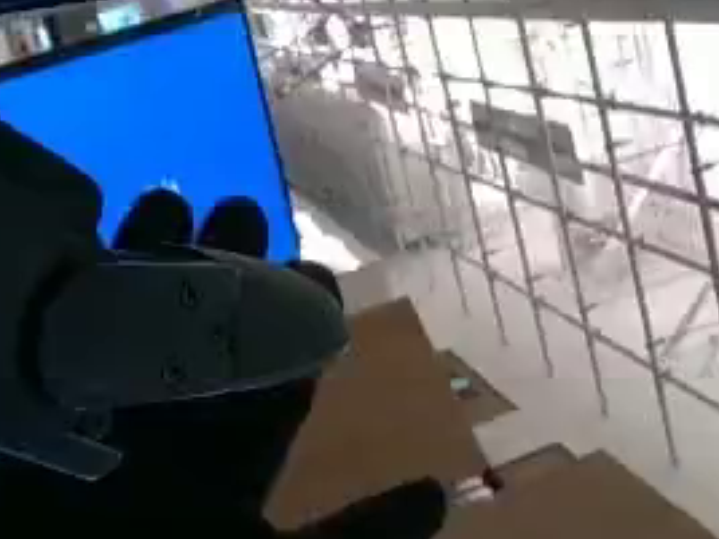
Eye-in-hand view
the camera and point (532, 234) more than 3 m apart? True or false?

True

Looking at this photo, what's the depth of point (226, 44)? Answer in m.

1.5

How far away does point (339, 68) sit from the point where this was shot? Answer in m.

6.1

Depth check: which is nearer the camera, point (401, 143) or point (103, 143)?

point (103, 143)

